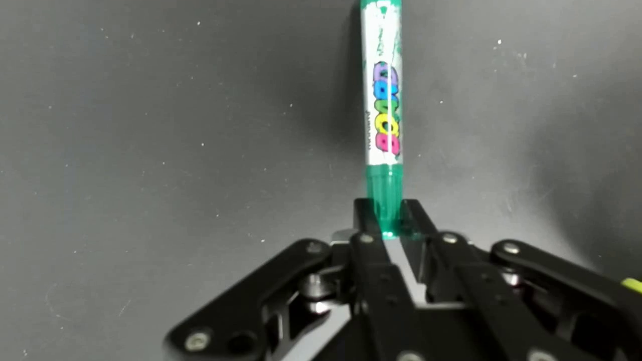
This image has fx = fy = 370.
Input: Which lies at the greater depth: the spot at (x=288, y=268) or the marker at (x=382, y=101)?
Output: marker at (x=382, y=101)
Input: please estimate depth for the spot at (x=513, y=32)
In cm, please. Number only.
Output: 18.7
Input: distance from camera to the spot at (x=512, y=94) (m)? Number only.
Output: 0.192
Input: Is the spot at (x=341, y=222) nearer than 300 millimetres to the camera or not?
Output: yes
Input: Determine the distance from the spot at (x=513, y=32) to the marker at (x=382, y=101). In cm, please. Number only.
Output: 8.7
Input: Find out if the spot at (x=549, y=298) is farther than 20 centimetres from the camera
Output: no
